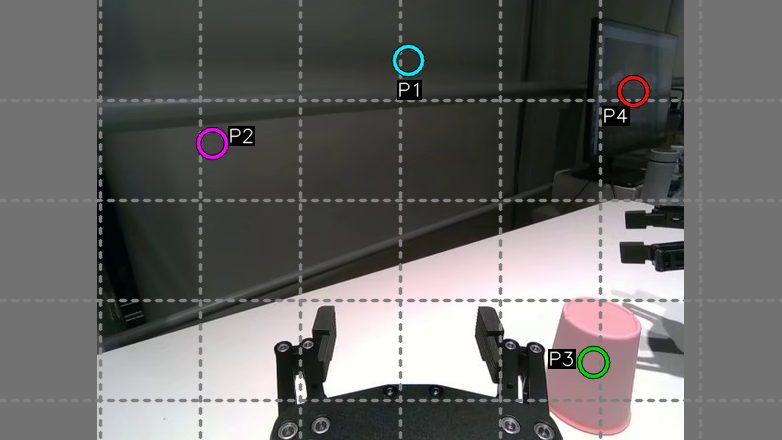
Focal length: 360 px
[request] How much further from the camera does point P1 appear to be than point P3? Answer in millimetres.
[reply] about 762 mm
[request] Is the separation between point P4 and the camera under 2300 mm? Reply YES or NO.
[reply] YES
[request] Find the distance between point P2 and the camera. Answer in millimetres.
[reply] about 748 mm
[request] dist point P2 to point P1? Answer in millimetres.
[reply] about 581 mm
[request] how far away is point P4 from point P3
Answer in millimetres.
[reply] about 1151 mm
